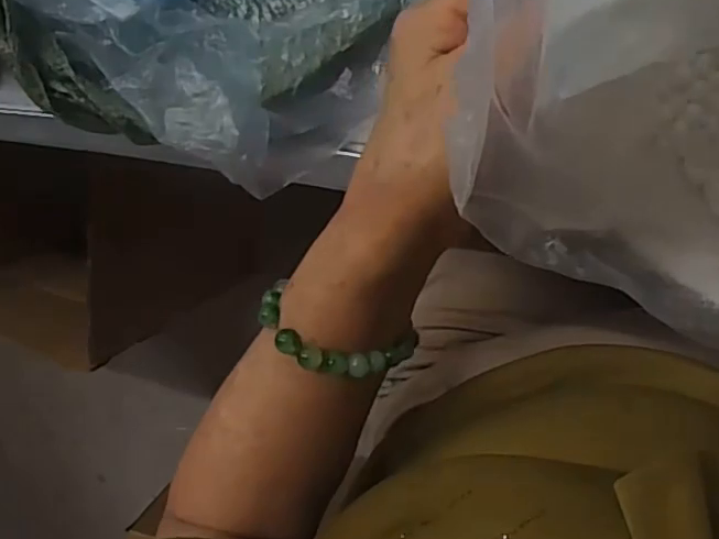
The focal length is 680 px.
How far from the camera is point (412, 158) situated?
222mm

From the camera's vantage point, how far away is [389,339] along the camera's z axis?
0.28 meters

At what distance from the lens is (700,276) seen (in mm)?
266

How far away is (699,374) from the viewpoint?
305mm

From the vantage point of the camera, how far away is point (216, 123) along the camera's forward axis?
28.5cm

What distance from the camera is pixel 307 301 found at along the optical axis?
0.856 feet

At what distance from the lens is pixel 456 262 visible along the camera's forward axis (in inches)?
16.61

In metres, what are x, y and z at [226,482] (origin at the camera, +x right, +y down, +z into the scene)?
(-0.063, 0.090, 0.287)

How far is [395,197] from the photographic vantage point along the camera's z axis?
0.750 ft

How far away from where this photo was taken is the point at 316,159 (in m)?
0.31
